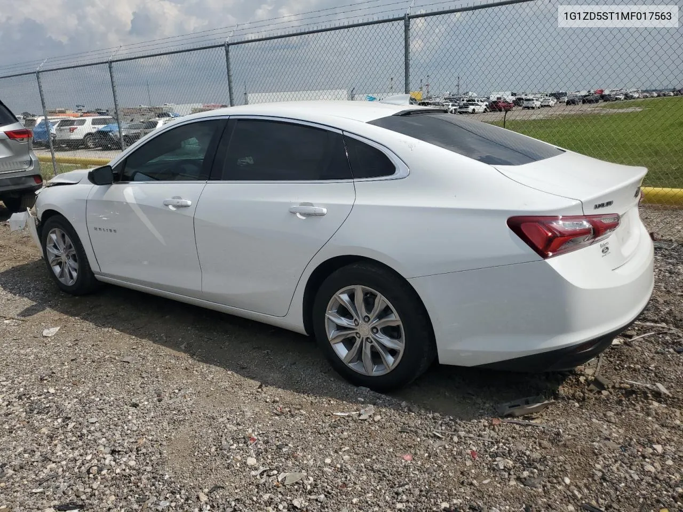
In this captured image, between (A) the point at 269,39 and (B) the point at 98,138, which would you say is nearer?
(A) the point at 269,39

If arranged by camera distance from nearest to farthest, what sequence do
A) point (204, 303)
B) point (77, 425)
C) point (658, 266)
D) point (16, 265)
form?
point (77, 425)
point (204, 303)
point (658, 266)
point (16, 265)

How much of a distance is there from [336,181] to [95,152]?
11.1 metres

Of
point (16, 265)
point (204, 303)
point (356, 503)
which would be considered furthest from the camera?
point (16, 265)

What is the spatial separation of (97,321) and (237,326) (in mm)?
1165

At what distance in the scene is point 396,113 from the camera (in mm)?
3404

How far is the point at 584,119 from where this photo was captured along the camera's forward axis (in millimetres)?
6852

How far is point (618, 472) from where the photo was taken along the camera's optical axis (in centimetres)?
241

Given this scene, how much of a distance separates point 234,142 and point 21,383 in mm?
2033

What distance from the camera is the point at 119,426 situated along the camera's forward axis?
9.62 feet

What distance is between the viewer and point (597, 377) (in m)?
3.19

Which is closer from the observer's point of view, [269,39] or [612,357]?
[612,357]

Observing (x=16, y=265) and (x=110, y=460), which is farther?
(x=16, y=265)

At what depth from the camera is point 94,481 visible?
8.23ft

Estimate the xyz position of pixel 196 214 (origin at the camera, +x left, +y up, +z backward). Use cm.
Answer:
(97, 28, -368)

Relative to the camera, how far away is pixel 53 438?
2850 millimetres

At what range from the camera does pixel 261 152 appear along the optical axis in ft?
11.7

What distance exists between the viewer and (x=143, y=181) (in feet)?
13.7

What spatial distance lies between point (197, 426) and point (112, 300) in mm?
2384

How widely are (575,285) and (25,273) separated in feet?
17.8

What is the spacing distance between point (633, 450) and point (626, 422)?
10.2 inches

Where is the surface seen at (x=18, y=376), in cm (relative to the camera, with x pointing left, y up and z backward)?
(207, -77, -354)

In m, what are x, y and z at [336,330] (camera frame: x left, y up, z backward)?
(0.03, -0.43, -3.21)
